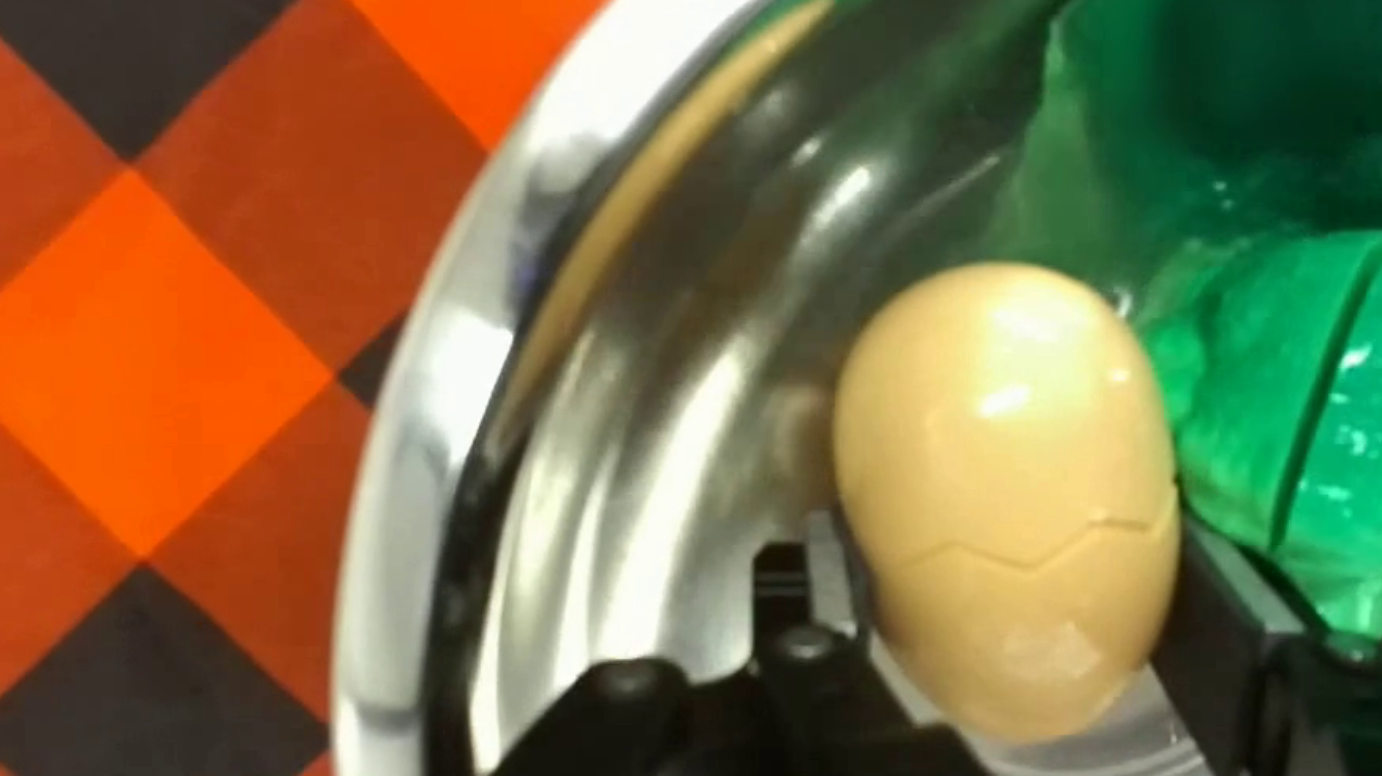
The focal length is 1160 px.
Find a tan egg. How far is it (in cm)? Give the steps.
Location: (1006, 470)
Endpoints: (855, 533), (1174, 469)
Apparent size = √((1174 - 855)² + (533 - 469)²) = 325 px
Real size ≈ 4.0 cm
Distance from the camera = focal length × real size / apparent size = 1160 × 4.0 / 325 = 14.3 cm
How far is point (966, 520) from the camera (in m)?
0.135
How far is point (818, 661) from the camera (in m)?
0.124
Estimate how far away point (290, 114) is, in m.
0.173
